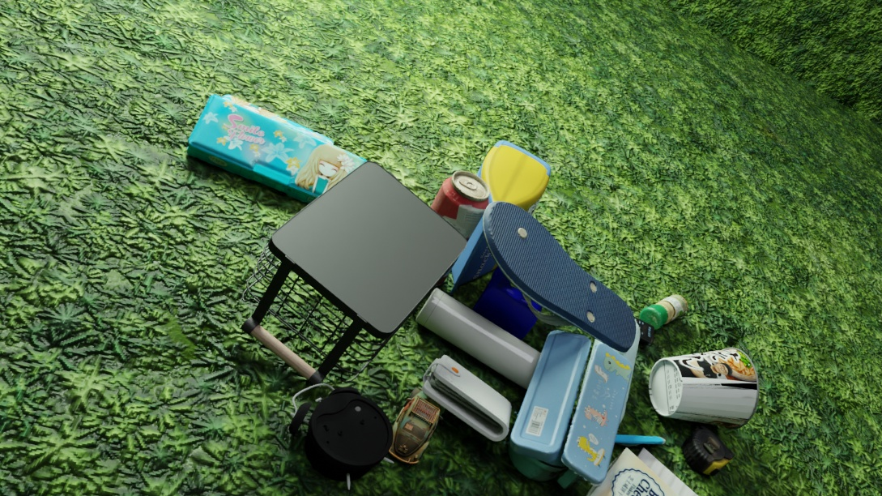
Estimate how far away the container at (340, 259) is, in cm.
88.1
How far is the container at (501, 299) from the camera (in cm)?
106.1
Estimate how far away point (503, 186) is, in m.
1.043
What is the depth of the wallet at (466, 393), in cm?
91.2
